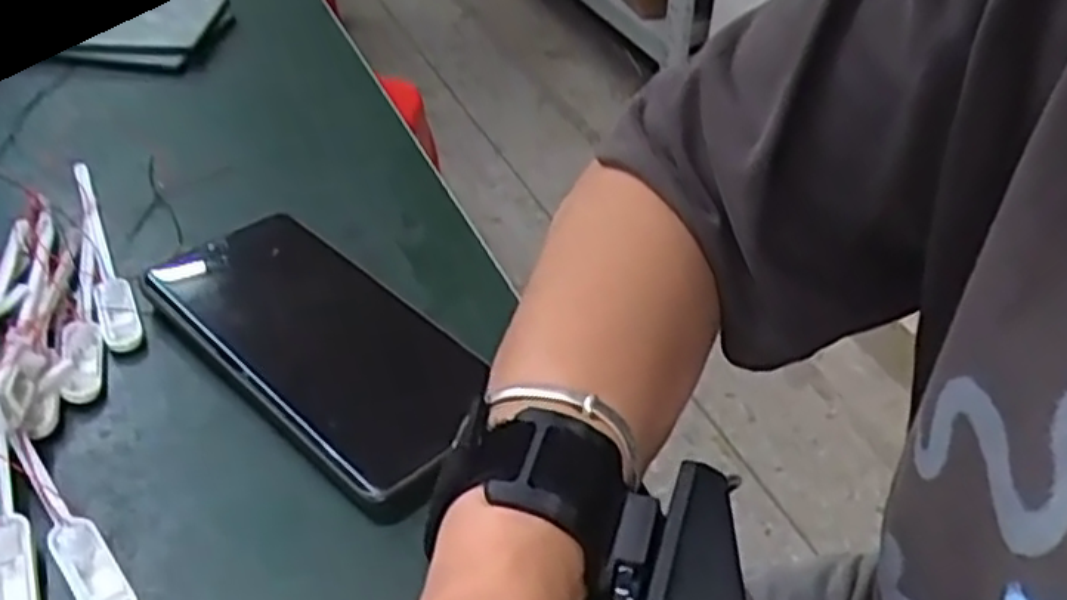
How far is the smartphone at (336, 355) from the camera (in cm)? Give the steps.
Edges: (196, 248), (441, 458)
True size parallel to the image plane ≈ 13.0 cm
Apparent size = √((441 − 196)² + (458 − 248)²) = 323 px
Focal length ≈ 950 px
Depth = focal length × true size / apparent size = 950 × 13.0 / 323 = 38.2 cm
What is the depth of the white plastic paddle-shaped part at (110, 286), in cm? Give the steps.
Edges: (73, 164), (128, 353)
True size parallel to the image plane ≈ 9.0 cm
Apparent size = √((128 − 73)² + (353 − 164)²) = 197 px
Depth = focal length × true size / apparent size = 950 × 9.0 / 197 = 43.4 cm
